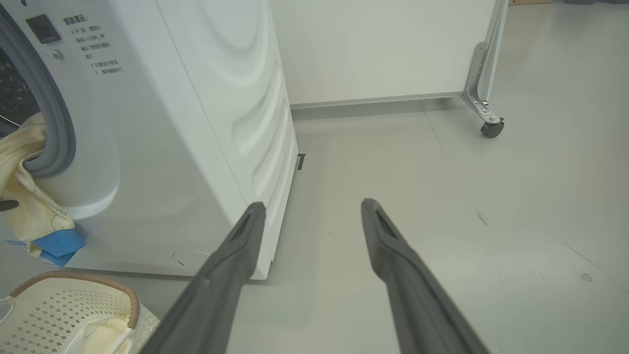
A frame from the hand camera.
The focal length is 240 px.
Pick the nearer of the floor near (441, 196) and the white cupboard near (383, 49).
the floor
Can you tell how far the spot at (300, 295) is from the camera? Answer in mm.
458mm
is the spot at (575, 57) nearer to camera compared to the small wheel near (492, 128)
no
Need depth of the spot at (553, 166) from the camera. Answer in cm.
60.1cm
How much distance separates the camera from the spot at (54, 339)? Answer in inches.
16.3in
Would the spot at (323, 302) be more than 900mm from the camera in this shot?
no
